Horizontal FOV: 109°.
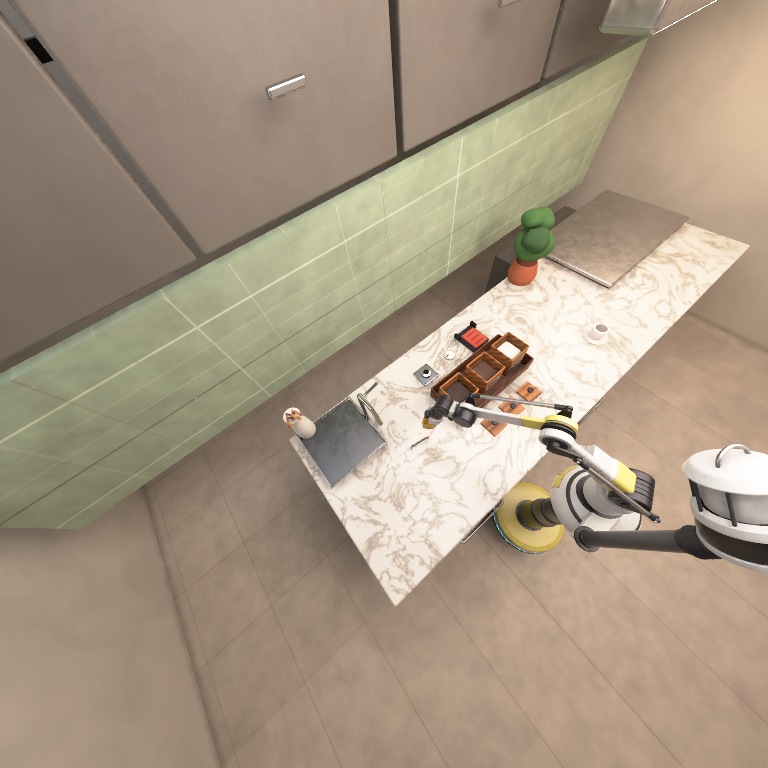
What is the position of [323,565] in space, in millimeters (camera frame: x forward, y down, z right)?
(2137, 1434, -478)

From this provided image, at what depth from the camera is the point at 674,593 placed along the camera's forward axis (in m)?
1.831

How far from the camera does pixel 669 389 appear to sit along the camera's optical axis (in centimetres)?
250.4

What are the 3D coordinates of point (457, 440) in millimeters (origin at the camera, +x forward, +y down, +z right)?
(1595, 333, 434)

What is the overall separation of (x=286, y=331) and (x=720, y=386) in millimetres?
3758

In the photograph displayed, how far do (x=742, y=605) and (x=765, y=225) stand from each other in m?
2.826

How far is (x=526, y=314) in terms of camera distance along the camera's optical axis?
1986 millimetres

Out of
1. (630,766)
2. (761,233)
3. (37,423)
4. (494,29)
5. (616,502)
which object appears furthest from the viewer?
(761,233)

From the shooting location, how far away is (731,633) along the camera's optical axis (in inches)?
67.39

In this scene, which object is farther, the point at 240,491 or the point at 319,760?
the point at 240,491

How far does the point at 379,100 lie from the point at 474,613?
2.991 metres

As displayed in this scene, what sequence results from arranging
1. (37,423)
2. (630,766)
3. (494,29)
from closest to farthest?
(37,423) < (494,29) < (630,766)

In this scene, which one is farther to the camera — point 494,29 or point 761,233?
point 761,233

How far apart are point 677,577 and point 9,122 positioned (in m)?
3.767

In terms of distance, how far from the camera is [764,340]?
2.542 meters

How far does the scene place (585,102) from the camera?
1918mm

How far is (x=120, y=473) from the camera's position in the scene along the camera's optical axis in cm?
149.8

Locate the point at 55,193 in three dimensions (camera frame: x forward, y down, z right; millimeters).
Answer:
(791, -557, -961)

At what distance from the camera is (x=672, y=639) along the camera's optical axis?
1728mm

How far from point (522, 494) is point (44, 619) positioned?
114.38 inches

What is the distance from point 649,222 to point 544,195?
0.860 m

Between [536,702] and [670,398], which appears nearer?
[536,702]

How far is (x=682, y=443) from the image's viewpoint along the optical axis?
7.454 ft
